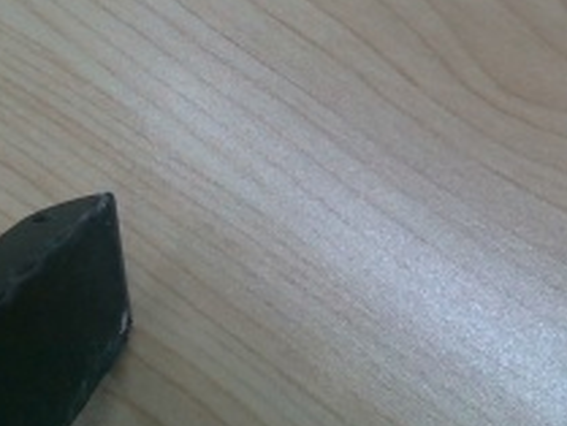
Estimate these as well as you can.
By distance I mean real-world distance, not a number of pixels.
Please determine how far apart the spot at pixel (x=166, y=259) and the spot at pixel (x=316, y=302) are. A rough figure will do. ~27 mm
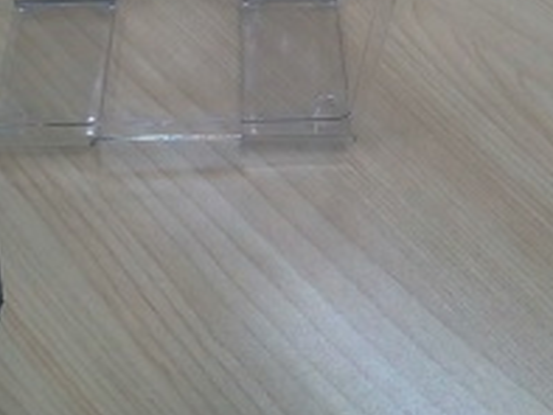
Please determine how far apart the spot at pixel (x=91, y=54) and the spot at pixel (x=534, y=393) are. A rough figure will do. ~204 mm
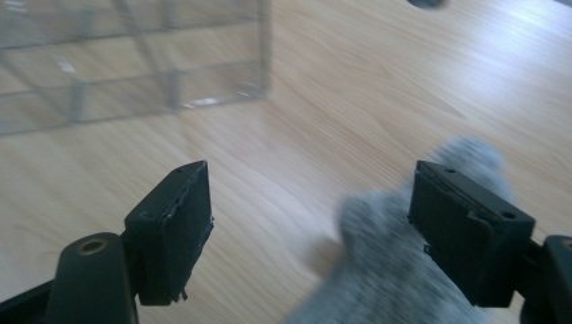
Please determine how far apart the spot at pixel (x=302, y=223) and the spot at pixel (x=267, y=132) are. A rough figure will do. ~79 mm
